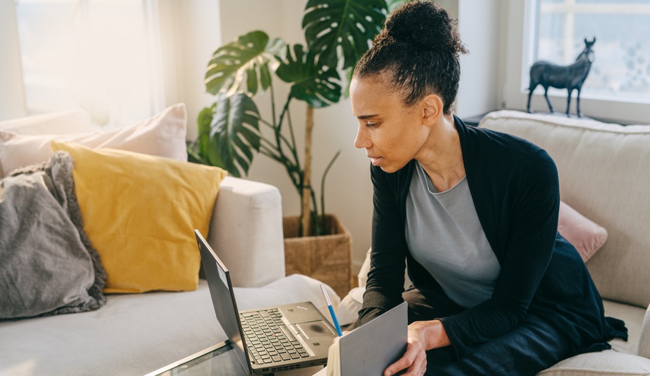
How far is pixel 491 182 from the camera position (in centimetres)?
126

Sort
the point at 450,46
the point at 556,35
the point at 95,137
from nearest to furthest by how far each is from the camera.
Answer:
the point at 450,46
the point at 95,137
the point at 556,35

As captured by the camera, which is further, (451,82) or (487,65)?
(487,65)

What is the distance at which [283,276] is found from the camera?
75.3 inches

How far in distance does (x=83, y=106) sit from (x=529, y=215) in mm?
2056

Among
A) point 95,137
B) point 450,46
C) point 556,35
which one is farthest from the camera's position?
point 556,35

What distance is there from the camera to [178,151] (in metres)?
1.97

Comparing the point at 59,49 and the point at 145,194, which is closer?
the point at 145,194

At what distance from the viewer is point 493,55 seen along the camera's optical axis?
8.18ft

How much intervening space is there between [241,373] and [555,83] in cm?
154

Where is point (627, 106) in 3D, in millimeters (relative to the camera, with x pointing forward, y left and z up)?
(2146, -1009, 272)

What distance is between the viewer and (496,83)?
2535mm

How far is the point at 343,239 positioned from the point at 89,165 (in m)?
0.99

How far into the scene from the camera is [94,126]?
276cm

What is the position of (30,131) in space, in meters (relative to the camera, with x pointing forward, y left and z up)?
(1.96, 0.90, 0.17)

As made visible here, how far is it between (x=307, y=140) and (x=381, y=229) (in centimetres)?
110

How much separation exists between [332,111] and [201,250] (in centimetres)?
161

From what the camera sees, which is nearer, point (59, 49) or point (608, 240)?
point (608, 240)

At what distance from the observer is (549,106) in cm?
228

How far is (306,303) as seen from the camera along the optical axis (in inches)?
54.9

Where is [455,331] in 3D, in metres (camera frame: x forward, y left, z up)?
(1.20, -0.24, -0.27)

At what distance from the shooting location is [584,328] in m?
1.30

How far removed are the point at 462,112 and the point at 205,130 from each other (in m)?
0.97
